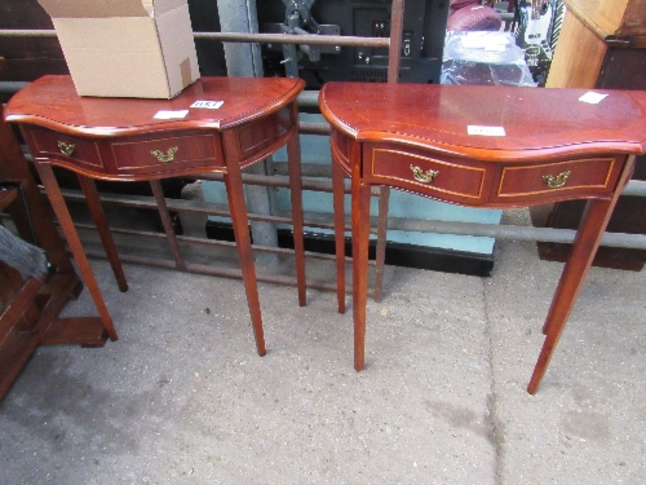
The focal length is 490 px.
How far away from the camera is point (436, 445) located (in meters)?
1.41

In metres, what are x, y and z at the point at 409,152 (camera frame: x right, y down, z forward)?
(0.19, -0.20, 1.09)

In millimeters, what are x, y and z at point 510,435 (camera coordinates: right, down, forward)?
(549, 565, 1427)

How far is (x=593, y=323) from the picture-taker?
5.84 ft

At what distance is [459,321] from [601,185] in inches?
32.9

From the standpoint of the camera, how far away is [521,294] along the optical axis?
1913mm

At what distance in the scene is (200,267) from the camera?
2051 mm

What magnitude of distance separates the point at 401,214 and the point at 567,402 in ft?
2.86

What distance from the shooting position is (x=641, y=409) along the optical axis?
1486mm

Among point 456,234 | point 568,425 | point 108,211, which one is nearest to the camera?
point 568,425

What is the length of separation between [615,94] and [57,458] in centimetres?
183

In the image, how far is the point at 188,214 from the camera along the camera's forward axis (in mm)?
2469

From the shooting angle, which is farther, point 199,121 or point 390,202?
point 390,202

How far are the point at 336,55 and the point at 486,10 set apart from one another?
2083 mm

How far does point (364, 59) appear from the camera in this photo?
1.56 meters

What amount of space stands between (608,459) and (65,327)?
1.82 metres

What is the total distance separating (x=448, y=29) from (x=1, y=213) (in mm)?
2699

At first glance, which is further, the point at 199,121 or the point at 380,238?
the point at 380,238

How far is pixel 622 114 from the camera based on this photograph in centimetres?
113

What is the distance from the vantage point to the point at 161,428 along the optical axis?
4.87 feet

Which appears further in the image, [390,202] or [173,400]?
[390,202]

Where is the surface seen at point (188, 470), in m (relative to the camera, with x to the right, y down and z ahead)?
(-0.38, 0.64, 1.38)

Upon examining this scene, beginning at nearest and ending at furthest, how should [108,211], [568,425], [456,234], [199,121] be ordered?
1. [199,121]
2. [568,425]
3. [456,234]
4. [108,211]
